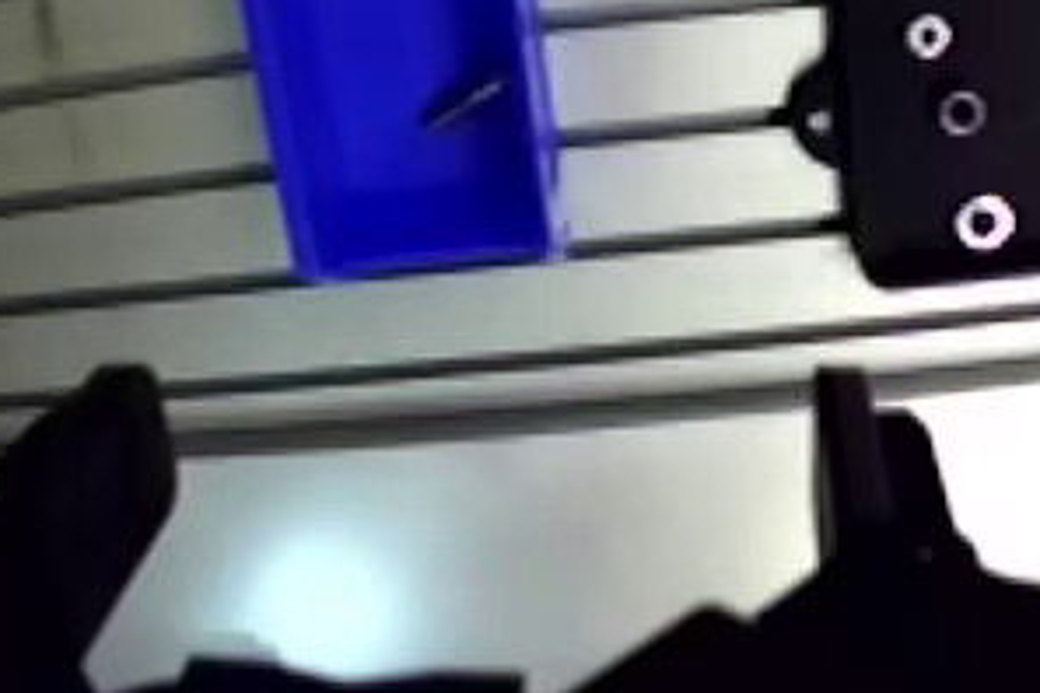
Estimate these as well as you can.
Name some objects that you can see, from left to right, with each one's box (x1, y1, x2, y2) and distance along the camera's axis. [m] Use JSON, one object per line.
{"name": "metal nut", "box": [935, 88, 987, 136], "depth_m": 0.552}
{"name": "metal nut", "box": [952, 192, 1015, 252], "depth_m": 0.572}

